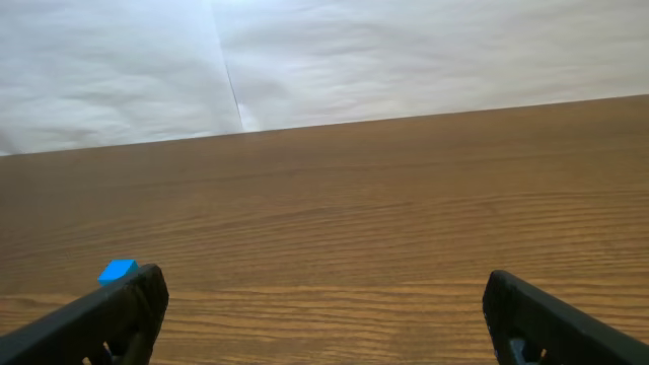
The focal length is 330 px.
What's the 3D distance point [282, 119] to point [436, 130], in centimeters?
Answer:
28 centimeters.
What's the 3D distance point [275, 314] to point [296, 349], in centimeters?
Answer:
4 centimeters.
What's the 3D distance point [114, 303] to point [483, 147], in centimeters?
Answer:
51 centimeters.
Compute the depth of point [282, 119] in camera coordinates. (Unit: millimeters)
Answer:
640 millimeters.
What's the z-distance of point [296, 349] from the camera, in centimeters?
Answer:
27 centimeters.
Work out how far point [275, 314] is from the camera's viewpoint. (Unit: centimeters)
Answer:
30 centimeters.
